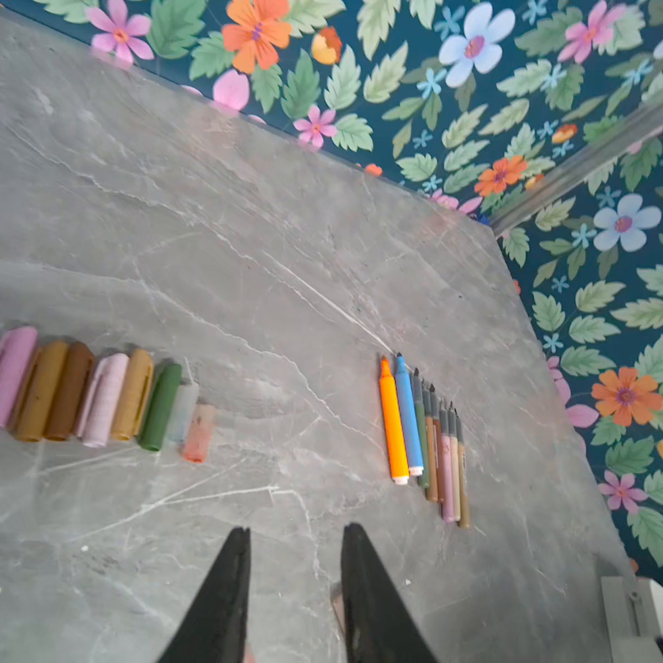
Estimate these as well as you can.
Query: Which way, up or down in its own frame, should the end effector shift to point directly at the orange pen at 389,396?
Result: down
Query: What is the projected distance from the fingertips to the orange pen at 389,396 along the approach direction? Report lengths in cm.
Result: roughly 25.1 centimetres
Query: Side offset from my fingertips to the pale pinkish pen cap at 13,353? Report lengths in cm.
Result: 16.7 centimetres left
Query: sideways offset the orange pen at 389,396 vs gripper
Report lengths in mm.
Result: 95 millimetres right
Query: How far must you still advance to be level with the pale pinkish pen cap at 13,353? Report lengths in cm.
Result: roughly 13.3 centimetres
